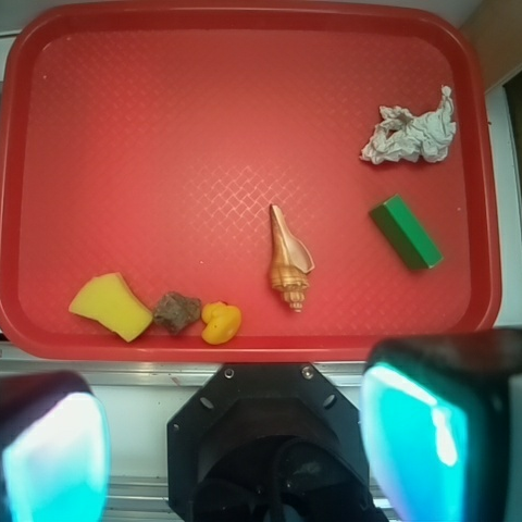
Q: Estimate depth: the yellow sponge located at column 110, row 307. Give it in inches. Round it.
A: The depth is 10 in.
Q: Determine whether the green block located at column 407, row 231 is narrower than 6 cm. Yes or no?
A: Yes
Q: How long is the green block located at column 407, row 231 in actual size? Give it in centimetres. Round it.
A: About 6 cm, I think.
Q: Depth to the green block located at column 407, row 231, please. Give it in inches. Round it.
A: The camera is 10 in from the green block located at column 407, row 231.
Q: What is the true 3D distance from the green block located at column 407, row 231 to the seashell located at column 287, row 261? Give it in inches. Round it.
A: Close to 4 in.
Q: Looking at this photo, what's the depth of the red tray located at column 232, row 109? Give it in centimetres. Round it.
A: It's roughly 30 cm from the lens.
